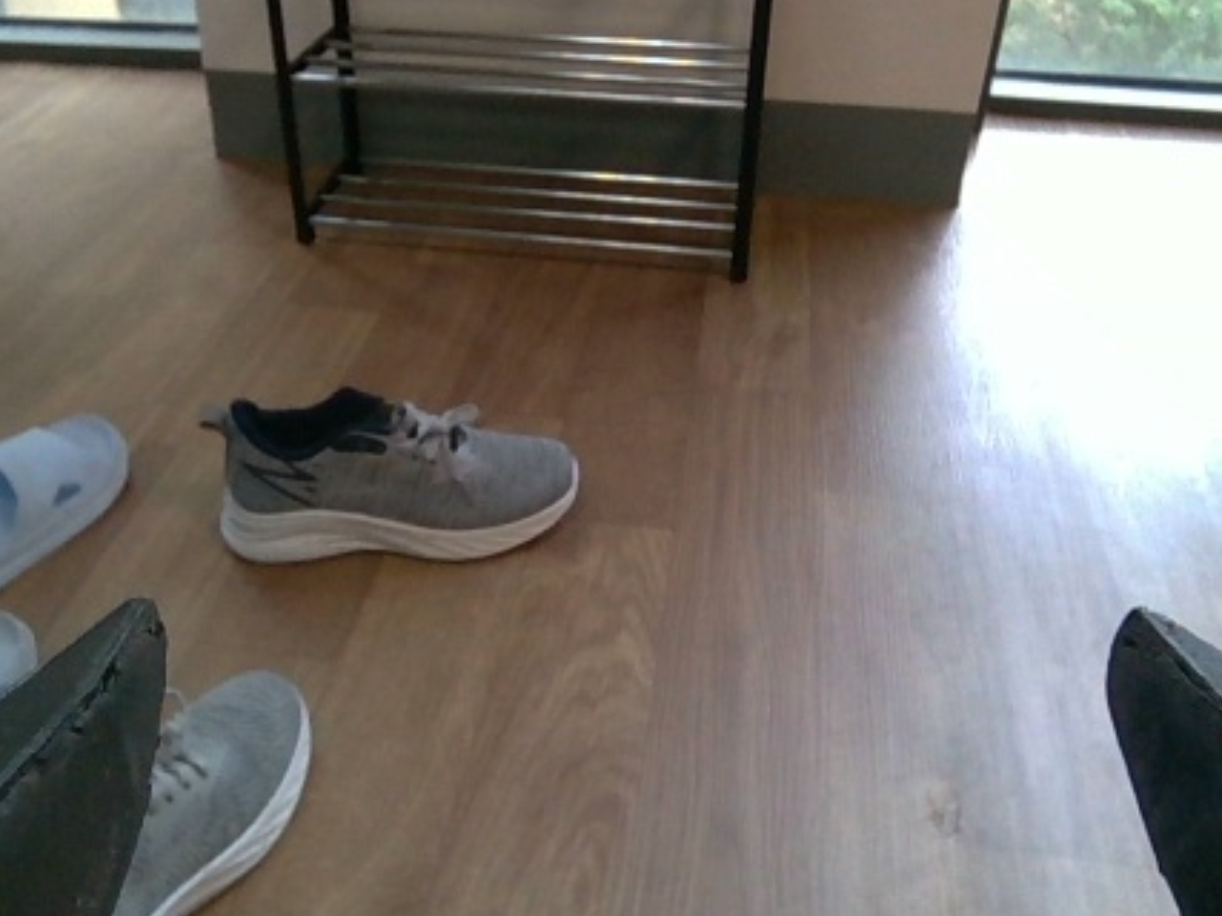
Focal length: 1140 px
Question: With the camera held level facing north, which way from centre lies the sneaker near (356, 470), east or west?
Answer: west

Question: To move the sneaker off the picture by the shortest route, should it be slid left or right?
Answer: left

